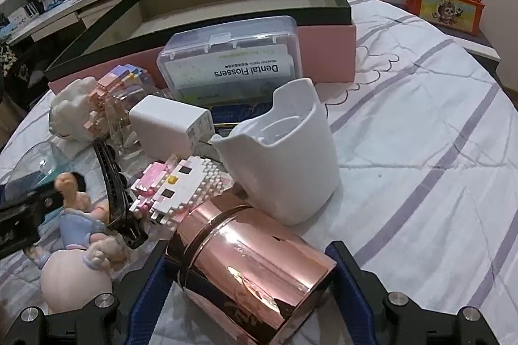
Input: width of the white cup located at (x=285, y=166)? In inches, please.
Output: 1.8 inches
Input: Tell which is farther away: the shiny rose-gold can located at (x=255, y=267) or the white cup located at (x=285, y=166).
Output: the white cup
